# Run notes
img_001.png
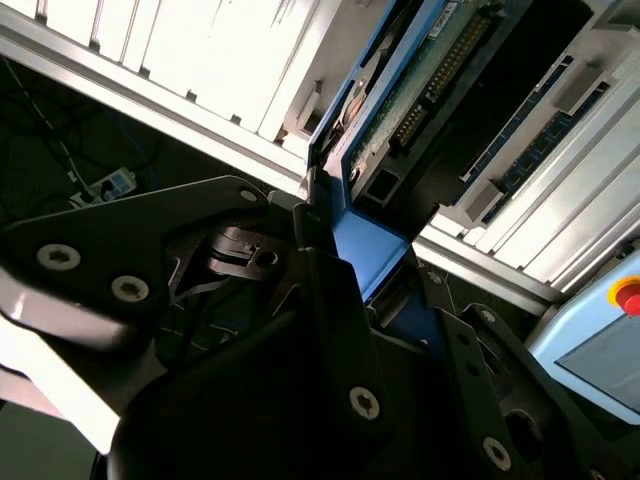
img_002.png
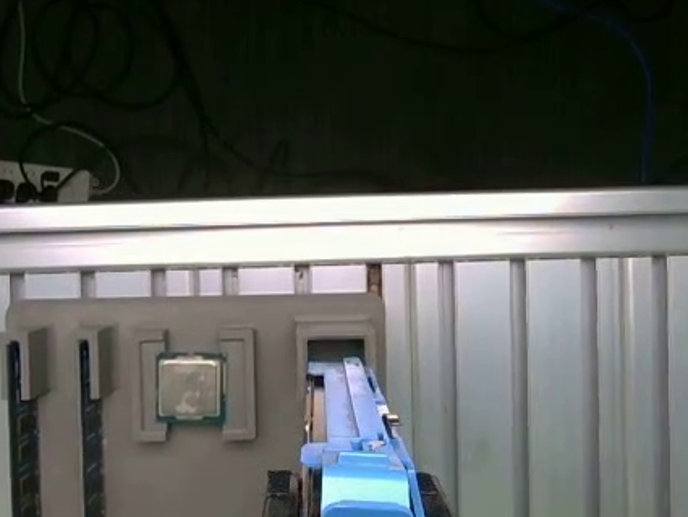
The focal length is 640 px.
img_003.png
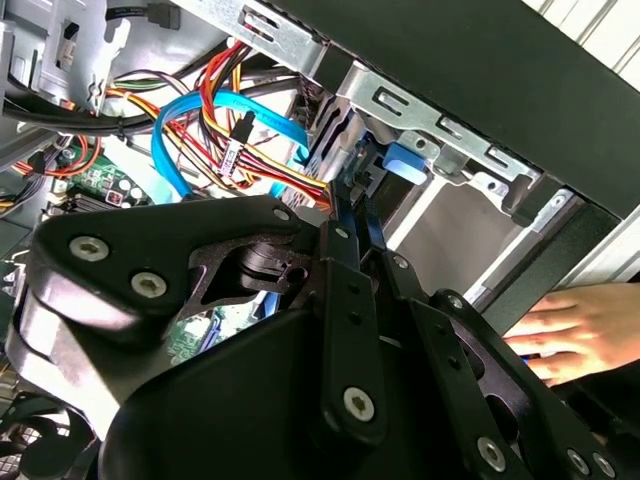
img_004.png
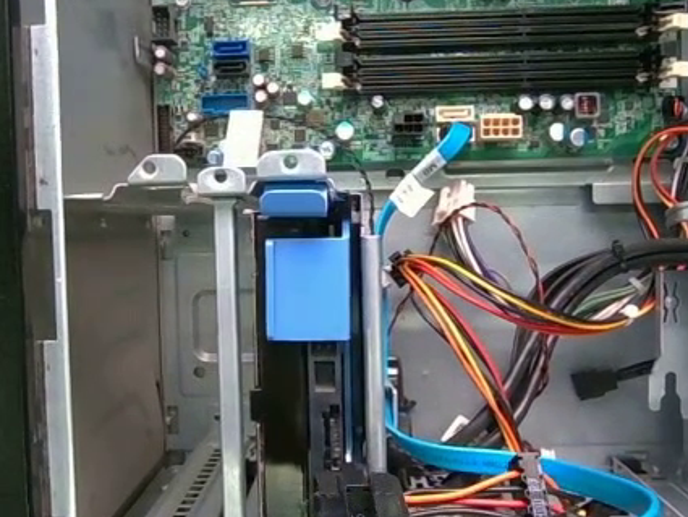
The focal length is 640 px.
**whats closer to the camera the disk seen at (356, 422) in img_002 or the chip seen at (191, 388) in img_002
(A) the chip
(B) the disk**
(B) the disk

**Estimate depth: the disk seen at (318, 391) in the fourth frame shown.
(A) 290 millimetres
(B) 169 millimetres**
(B) 169 millimetres

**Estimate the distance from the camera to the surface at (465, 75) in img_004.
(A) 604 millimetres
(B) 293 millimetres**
(B) 293 millimetres

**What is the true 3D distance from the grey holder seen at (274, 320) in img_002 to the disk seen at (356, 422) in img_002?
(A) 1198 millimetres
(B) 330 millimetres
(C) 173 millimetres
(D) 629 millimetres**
(C) 173 millimetres

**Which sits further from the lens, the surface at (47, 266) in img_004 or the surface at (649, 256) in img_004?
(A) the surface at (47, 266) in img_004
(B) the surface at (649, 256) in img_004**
(B) the surface at (649, 256) in img_004

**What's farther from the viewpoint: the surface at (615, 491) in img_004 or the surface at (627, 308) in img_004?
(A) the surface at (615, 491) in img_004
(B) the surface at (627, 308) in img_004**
(B) the surface at (627, 308) in img_004

